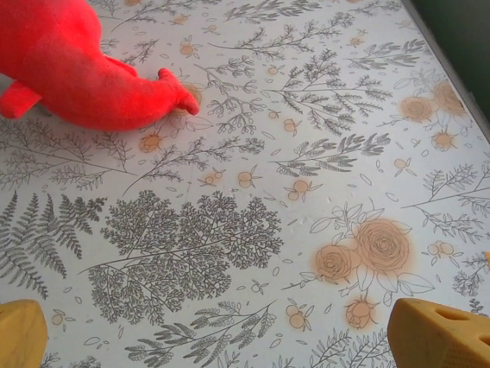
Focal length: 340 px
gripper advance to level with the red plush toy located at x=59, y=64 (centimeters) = 22
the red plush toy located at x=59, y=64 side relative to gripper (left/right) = left
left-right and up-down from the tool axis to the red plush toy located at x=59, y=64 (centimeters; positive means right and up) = (-12, 4)
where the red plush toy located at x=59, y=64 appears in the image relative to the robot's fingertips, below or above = above
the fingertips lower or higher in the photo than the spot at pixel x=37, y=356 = higher
